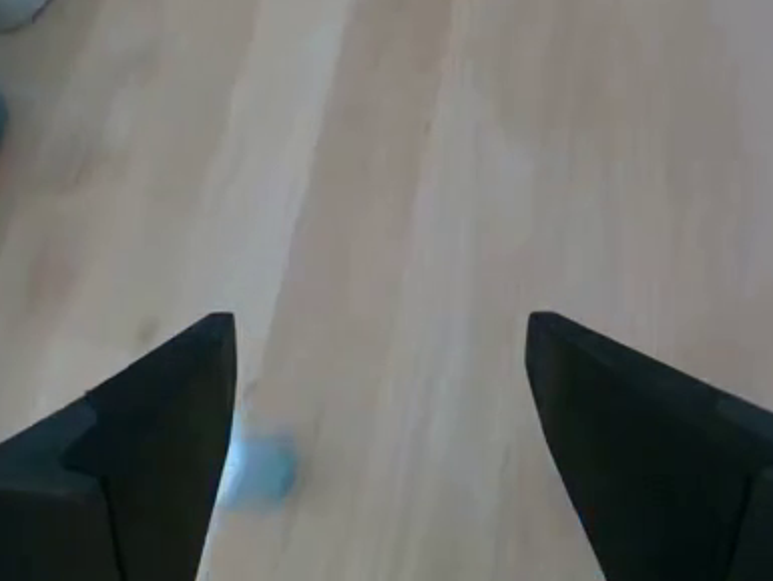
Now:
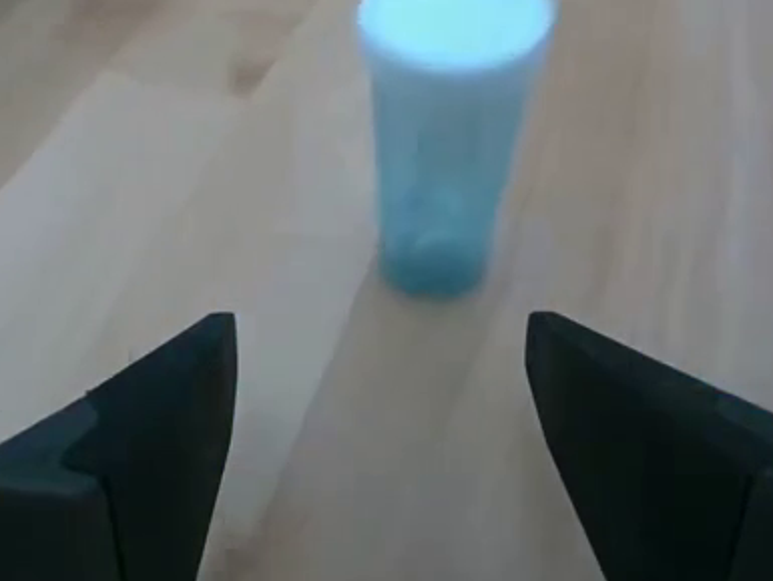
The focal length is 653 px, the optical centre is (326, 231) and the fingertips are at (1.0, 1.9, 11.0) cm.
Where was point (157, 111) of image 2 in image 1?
[99, 371]
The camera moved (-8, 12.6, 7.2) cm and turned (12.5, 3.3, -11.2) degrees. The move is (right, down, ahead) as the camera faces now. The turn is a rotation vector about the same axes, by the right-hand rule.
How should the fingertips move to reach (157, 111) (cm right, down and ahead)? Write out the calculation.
In image 1: (99, 371)
Lens distortion: small
Without the rotation = (99, 371) rotated by (-12.5, -3.3, 11.2) degrees = (-1, 478)
Shift in y = 478 - 111 = 367 px
Pixels from centre = 478 - 231 = 247 px
Depth = (focal length · move down - pixels from centre · move ahead) / shift = (653 · 12.6 - 247 · 7.2) / 367 = (8227.8 - 1778.4) / 367 = 6449.4 / 367 = 17.6 cm
Right of the camera = (x - centre x) · depth / focal length = (157 - 326) · 17.6 / 653 = -4.6 cm
Down from the camera = (y - centre y) · depth / focal length = (111 - 231) · 17.6 / 653 = -3.2 cm
From the fingertips = (right, down, depth) - fingertips = (-4.6, -3.2, 17.6) - (1.0, 1.9, 11.0) = (-5.6, -5.1, 6.6) cm
Is that point where the fingertips would close? no
